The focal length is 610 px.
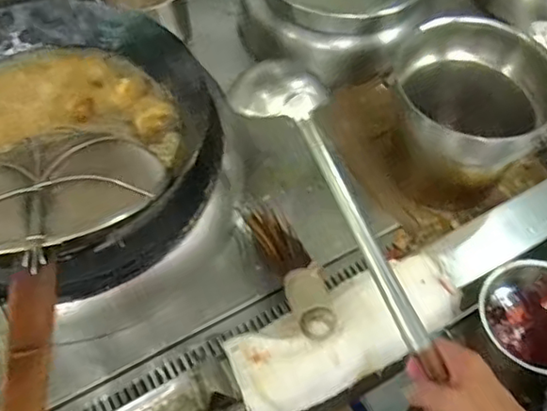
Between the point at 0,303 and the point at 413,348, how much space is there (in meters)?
0.537

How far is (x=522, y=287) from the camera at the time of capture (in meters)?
0.839

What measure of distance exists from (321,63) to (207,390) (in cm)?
64.5

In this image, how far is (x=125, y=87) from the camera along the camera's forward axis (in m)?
0.911

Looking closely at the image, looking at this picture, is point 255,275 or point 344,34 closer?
point 255,275

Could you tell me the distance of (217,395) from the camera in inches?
30.39

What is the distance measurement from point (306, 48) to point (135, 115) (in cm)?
39.1

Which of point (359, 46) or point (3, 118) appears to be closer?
point (3, 118)

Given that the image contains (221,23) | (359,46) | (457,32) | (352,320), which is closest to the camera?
(352,320)

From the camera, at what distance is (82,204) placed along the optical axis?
0.701 meters

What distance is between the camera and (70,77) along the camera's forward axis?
0.926 meters

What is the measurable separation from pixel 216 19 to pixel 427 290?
74.9cm

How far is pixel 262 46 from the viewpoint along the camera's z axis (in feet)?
3.876

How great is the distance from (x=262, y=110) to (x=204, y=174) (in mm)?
168

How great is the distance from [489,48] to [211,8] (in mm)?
603

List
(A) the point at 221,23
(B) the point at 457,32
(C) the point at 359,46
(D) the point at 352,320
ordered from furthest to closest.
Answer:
(A) the point at 221,23
(C) the point at 359,46
(B) the point at 457,32
(D) the point at 352,320

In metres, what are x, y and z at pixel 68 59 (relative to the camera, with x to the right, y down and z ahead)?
(-0.318, -0.226, 0.943)

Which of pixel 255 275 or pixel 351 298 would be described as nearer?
pixel 351 298

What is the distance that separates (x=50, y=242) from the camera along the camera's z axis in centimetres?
67.2

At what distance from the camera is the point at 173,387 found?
0.777 meters

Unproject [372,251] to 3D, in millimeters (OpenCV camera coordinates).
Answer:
(112, 52, 684)

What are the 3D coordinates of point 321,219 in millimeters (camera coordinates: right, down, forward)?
(83, 23, 1041)

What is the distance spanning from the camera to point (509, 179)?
1.013 metres
